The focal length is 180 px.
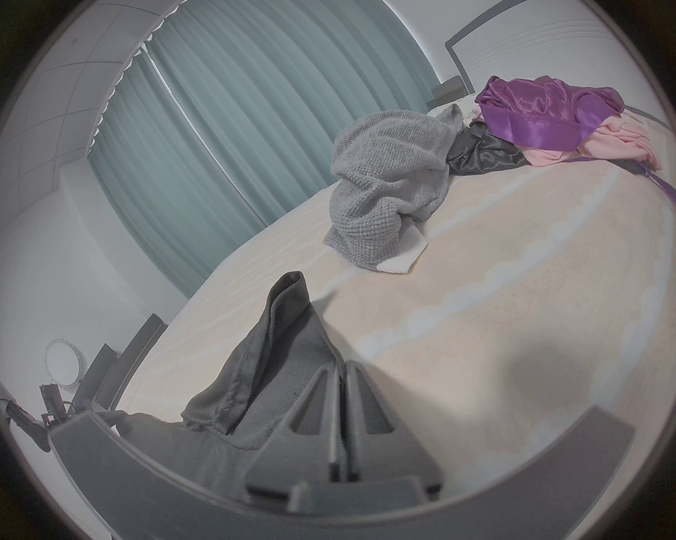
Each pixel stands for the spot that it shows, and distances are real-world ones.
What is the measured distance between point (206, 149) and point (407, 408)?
1.743m

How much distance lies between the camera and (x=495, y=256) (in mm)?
94

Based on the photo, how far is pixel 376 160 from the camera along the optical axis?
0.490 feet

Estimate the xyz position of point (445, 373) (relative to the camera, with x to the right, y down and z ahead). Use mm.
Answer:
(48, 46, 67)

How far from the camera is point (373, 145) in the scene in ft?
0.532

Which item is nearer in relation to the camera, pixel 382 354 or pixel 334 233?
pixel 382 354

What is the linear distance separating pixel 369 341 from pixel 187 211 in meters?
1.904

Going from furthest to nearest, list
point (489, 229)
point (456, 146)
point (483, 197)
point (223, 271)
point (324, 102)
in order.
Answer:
point (324, 102) > point (223, 271) > point (456, 146) > point (483, 197) > point (489, 229)

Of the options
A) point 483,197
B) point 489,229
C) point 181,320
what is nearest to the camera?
point 489,229

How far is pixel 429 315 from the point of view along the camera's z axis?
0.094 meters

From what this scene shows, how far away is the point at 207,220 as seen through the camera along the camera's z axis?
53.77 inches

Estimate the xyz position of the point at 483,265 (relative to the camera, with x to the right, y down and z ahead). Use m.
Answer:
(0.091, -0.003, 0.095)

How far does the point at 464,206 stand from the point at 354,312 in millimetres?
147

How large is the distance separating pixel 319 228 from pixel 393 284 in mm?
247

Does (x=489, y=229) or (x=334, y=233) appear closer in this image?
(x=489, y=229)

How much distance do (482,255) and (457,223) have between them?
50 mm

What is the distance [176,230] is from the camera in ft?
4.601

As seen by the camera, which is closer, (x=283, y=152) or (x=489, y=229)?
(x=489, y=229)

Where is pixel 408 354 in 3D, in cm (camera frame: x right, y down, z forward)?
(3.6, 4.3, 8.4)

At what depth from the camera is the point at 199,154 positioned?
3.496 ft

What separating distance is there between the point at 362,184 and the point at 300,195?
1.300 metres

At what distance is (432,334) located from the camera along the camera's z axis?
0.085 m

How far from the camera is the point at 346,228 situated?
0.134 m
